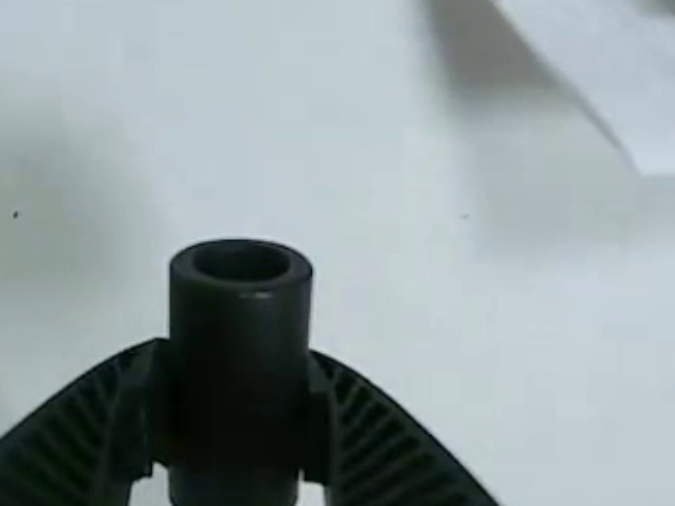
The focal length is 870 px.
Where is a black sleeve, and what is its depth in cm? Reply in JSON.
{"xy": [238, 304], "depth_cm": 11.7}
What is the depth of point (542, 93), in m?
0.159
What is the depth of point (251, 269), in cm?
13.3
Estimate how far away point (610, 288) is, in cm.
17.1
